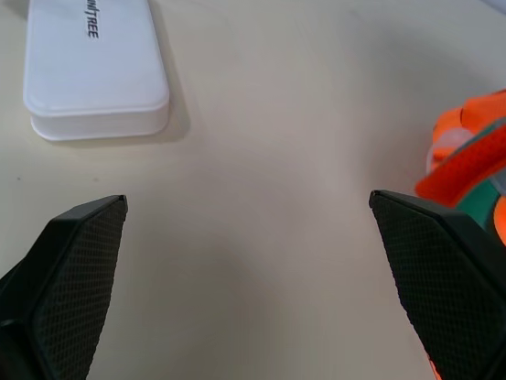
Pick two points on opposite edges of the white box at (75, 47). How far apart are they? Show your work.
True size ≈ 7.3 cm
Edges: (26, 50), (157, 43)
Size in pixels = √((157 − 26)² + (50 − 43)²) = 131 px
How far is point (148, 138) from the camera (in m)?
0.20
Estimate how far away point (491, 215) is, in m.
0.14
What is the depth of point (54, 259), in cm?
6.5
